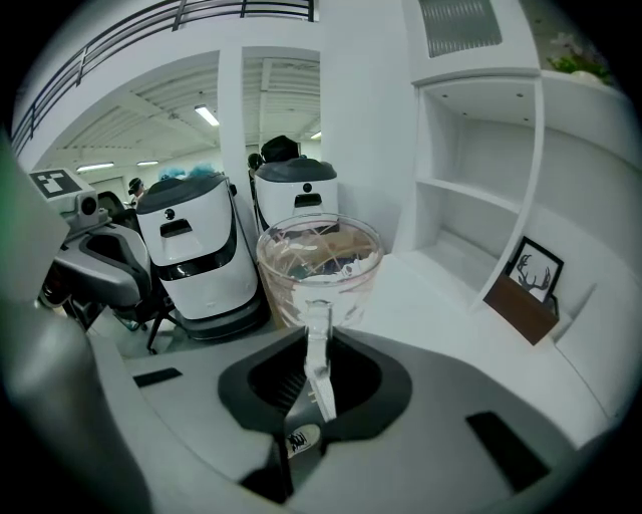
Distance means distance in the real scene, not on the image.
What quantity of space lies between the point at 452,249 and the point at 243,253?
107.4 cm

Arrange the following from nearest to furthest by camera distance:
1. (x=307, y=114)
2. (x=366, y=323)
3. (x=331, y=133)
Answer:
(x=366, y=323), (x=331, y=133), (x=307, y=114)

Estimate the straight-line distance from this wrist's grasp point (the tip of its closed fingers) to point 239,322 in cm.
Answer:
106.7

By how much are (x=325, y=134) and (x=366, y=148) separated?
70.6 cm

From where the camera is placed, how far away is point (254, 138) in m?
3.676

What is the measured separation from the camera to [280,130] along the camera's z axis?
12.105ft

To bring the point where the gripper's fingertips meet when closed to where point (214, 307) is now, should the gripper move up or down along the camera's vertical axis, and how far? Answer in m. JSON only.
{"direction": "down", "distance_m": 0.286}

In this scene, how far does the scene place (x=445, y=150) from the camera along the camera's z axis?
1.060 feet

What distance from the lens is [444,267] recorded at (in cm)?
39.7

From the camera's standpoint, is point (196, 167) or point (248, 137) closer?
point (196, 167)

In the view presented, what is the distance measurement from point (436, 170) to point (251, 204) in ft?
4.688

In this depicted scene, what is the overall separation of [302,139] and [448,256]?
16.546 feet

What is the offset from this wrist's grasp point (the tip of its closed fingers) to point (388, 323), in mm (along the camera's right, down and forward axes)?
(143, 87, 171)

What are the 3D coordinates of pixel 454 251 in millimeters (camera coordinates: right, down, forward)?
(486, -13, 448)

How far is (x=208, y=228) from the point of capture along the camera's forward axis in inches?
25.80

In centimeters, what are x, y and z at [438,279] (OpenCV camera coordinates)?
(32.9, 6.9, 36.1)

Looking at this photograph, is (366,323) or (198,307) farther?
(198,307)

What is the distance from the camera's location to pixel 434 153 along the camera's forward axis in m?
0.315

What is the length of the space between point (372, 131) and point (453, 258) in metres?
0.779

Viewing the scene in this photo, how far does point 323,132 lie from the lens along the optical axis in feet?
4.103

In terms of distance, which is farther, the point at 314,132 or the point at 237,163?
the point at 314,132

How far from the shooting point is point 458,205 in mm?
418

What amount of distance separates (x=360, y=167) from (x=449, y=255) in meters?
0.745

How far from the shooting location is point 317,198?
867mm

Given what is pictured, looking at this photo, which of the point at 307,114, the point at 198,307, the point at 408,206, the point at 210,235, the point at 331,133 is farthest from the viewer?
the point at 307,114

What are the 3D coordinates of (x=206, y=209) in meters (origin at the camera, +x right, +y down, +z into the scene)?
(-0.563, -0.223, 0.621)

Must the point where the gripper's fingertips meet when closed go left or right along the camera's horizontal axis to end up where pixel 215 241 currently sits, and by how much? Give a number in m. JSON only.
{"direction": "left", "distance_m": 0.549}
